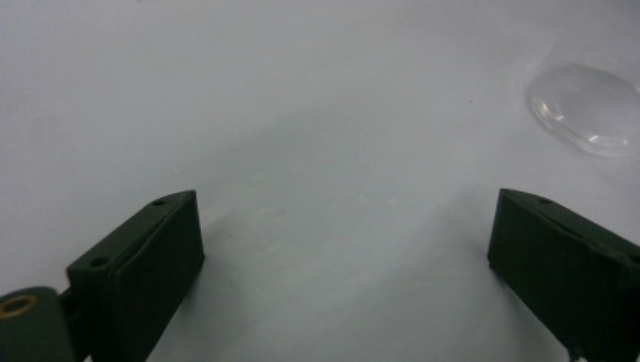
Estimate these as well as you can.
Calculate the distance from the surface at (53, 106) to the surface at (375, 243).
13.4 centimetres
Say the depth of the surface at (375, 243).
10.2 centimetres
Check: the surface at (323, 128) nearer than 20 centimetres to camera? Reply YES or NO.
YES
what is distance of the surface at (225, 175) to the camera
11.3 centimetres
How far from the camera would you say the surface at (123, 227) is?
6.8 centimetres
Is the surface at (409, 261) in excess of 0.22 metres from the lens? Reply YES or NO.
NO
